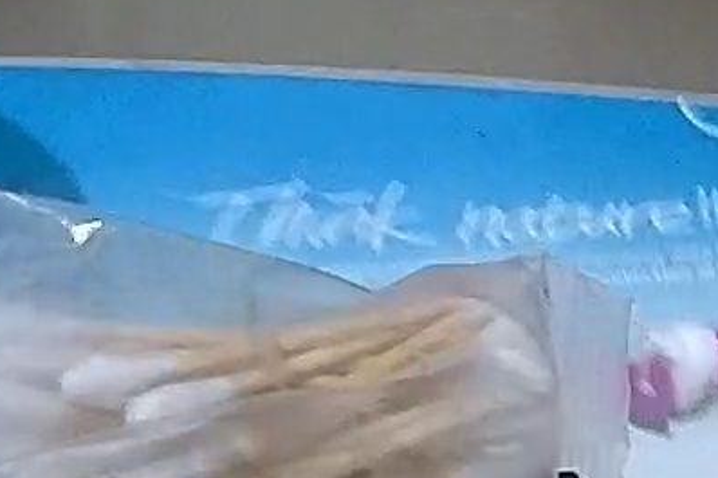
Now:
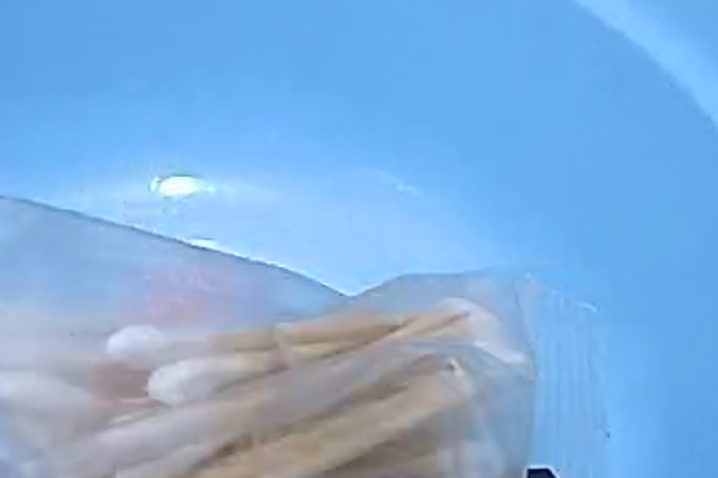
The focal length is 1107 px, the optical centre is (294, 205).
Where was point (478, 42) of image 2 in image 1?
out of view
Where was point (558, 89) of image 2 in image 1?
out of view
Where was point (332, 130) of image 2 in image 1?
out of view
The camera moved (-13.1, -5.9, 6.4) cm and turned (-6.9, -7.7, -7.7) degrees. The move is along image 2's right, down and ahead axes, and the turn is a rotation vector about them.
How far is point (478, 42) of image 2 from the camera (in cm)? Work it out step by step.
Match in image 1: out of view, so can't triangulate
Depth by eye ≈ 22.5 cm
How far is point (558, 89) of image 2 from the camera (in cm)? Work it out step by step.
Match in image 1: out of view, so can't triangulate
Depth by eye ≈ 21.5 cm
